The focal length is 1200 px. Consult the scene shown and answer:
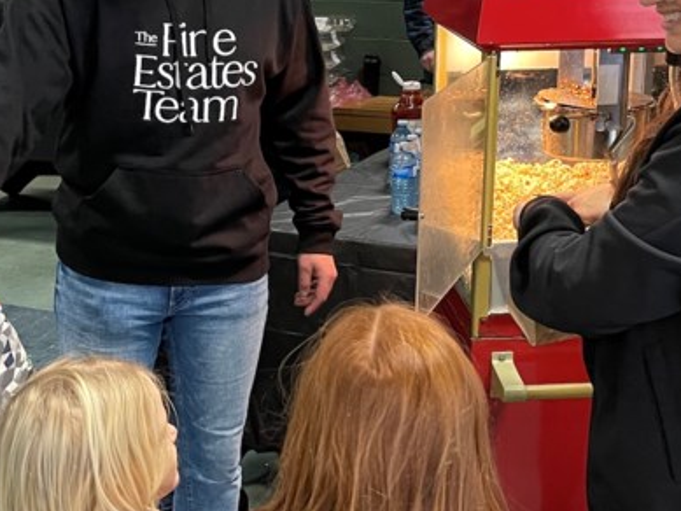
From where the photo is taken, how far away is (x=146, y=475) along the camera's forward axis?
1.44m

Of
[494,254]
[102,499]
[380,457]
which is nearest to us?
[380,457]

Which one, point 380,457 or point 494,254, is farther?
point 494,254

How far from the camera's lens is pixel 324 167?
2419 mm

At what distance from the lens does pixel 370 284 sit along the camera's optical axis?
2957 mm

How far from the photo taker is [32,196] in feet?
19.6

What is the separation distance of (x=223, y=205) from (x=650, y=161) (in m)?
0.98

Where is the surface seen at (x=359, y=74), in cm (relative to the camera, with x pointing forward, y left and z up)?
(622, -10, 94)

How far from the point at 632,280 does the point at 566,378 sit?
1.02 metres

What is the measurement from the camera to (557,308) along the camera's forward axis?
1.40 m

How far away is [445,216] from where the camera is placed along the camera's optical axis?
234 centimetres

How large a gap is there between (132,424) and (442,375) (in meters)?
0.44

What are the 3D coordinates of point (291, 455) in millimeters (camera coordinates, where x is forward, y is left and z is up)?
(1213, 50, -202)

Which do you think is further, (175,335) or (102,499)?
(175,335)

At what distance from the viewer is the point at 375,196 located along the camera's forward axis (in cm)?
325

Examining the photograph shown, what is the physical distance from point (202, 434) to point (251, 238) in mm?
403

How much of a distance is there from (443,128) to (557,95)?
0.22 metres

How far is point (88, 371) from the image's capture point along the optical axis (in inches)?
56.2

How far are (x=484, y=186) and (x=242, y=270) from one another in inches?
18.6

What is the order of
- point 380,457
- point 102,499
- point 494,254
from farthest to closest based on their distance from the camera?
point 494,254 → point 102,499 → point 380,457

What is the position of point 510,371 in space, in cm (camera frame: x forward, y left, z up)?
(225, -31, -21)

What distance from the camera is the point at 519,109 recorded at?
7.41 ft
